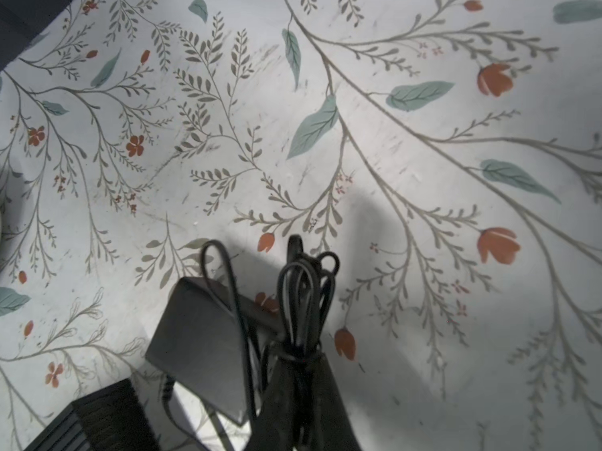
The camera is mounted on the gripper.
Compare the depth of the surface at (483,182) and the surface at (418,33); which is closer to the camera?
[1] the surface at (483,182)
[2] the surface at (418,33)
1
Say the depth of the surface at (100,303).
[1] 508 millimeters
[2] 279 millimeters
[3] 154 millimeters
[4] 85 millimeters
3
Which is closer to where the photo was taken from, the surface at (274,54) or the surface at (488,214)?
[1] the surface at (274,54)
[2] the surface at (488,214)
2
